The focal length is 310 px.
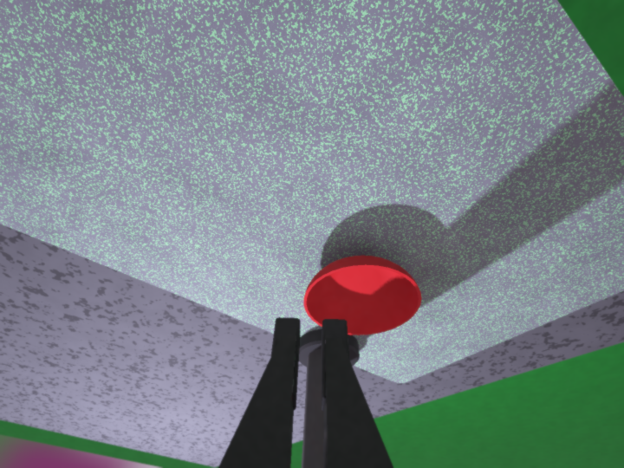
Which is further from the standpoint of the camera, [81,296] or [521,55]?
[81,296]

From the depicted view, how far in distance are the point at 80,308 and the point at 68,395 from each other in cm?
36.1

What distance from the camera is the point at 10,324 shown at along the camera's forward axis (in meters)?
0.445

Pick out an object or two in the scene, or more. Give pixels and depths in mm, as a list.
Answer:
- bowl [363, 295]: 363 mm

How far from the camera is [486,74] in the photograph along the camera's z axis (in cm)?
20.6

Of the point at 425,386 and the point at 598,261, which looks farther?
the point at 425,386

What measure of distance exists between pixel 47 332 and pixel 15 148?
329 mm

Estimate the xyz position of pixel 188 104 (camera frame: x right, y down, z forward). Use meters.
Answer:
(-0.091, -0.095, 0.227)

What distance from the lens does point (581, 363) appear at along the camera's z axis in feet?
5.508

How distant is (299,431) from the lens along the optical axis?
718 mm

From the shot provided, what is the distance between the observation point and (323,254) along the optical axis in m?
0.326

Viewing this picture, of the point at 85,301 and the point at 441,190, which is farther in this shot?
the point at 85,301

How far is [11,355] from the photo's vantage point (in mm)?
512

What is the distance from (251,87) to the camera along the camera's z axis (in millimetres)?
217

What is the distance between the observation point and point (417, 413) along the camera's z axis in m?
2.259

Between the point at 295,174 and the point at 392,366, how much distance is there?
37.1cm

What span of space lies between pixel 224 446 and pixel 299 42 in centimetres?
96.6

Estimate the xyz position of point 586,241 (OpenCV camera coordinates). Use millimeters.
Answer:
(268, 7, 300)
